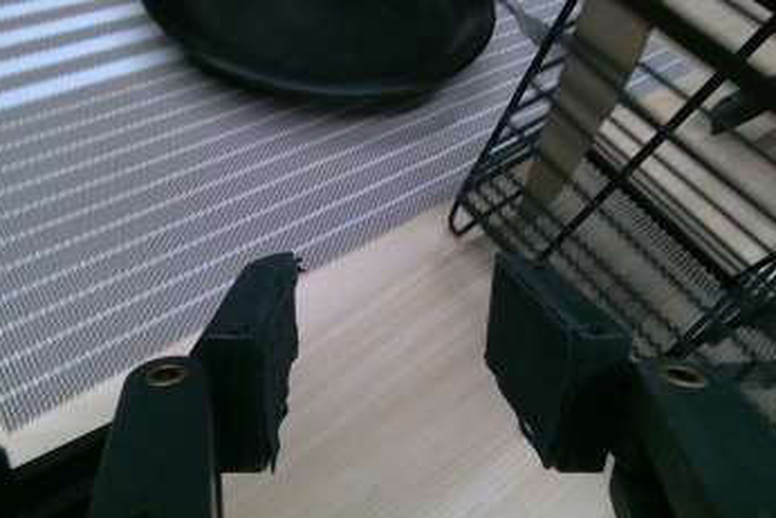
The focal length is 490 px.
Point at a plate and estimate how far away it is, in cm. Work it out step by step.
Pixel: (328, 43)
Opposite edges: (185, 49), (481, 49)
Size in the image = 481 - 185 = 296 px
Real size ≈ 15.7 cm
Distance from the camera = focal length · real size / size in the image = 490 · 15.7 / 296 = 26.0 cm
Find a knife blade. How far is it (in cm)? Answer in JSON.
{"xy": [573, 111], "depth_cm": 16.3}
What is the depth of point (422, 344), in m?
0.205
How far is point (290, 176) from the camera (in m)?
0.238
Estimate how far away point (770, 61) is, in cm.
36.3
